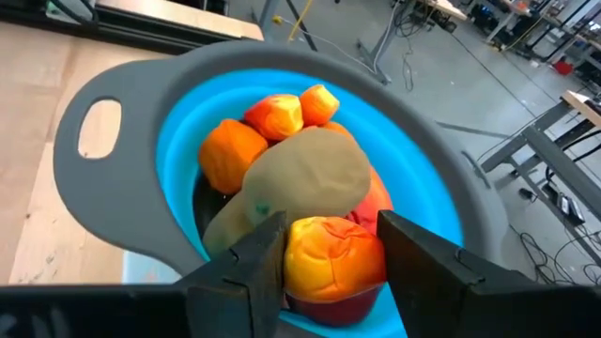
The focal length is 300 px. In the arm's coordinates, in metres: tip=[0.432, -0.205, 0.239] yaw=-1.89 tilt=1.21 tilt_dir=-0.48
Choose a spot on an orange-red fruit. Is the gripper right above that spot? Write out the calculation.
Orange-red fruit: at (334, 258)
Going straight down, the gripper lands at: (313, 244)
Error right in the image ≈ -0.004 m
Error up in the image ≈ -0.019 m
Image right, in the arm's axes = (cos(yaw), sin(yaw)) = (cos(-1.89), sin(-1.89)) = (-0.314, -0.949)
Image up, in the arm's axes = (-sin(yaw), cos(yaw)) = (0.949, -0.314)
Move = error right * image right + error up * image up = -0.004 * (-0.314, -0.949) + (-0.019) * (0.949, -0.314) = (-0.017, 0.010) m
Goal = tip + move = (0.432, -0.205) + (-0.017, 0.010) = (0.415, -0.195) m
Distance to move = sqrt((-0.017)^2 + 0.010^2) = 0.01972 m
Lined up (within 0.02 m)? 0.01972 < 0.02, so yes
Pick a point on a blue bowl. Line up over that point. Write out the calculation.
Blue bowl: at (122, 178)
Going straight down, the gripper lands at: (313, 244)
Error right in the image ≈ -0.073 m
Error up in the image ≈ 0.007 m
Image right, in the arm's axes = (cos(yaw), sin(yaw)) = (cos(-1.89), sin(-1.89)) = (-0.314, -0.949)
Image up, in the arm's axes = (-sin(yaw), cos(yaw)) = (0.949, -0.314)
Move = error right * image right + error up * image up = -0.073 * (-0.314, -0.949) + 0.007 * (0.949, -0.314) = (0.030, 0.067) m
Goal = tip + move = (0.432, -0.205) + (0.030, 0.067) = (0.462, -0.138) m
Distance to move = sqrt(0.030^2 + 0.067^2) = 0.073 m
Lined up before the move (within 0.02 m)? 0.073 >= 0.02, so no
